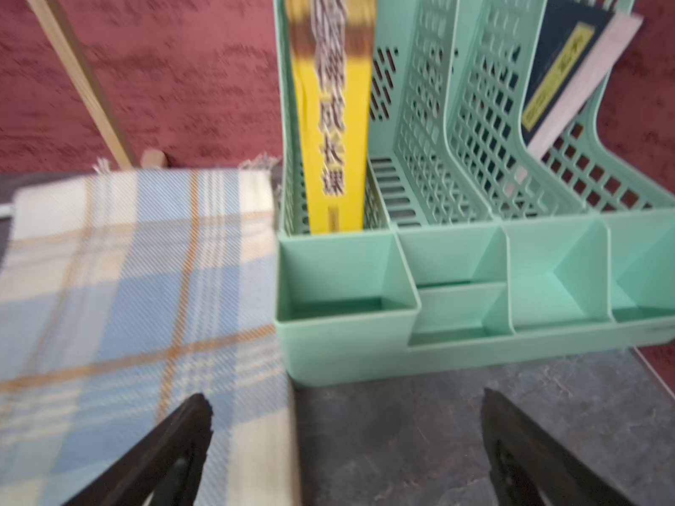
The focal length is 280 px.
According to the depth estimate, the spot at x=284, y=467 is 181 mm from the camera.
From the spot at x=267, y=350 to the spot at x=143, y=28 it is 378 mm.
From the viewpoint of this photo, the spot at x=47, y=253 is 281 mm away.
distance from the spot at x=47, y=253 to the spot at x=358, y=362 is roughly 318 mm
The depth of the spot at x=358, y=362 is 197 mm.
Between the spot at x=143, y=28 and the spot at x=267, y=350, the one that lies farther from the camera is the spot at x=143, y=28.
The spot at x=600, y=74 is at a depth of 266 mm.
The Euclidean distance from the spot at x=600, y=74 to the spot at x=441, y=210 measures 187 mm.
